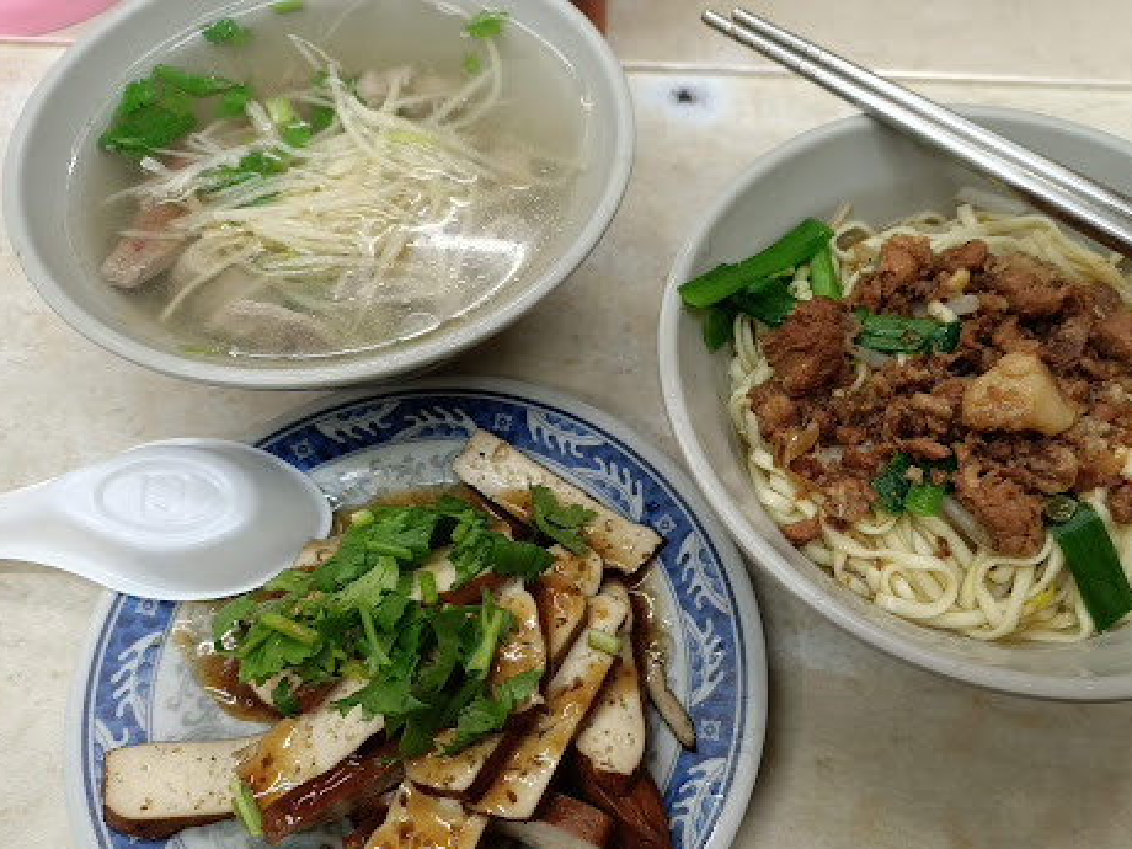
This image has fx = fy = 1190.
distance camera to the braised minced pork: 0.301 metres
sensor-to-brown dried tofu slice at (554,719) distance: 0.304 metres
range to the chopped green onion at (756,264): 0.317 metres
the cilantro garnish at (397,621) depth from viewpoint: 0.301 metres
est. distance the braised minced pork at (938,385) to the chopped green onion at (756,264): 0.057 metres
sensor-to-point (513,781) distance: 0.295 metres
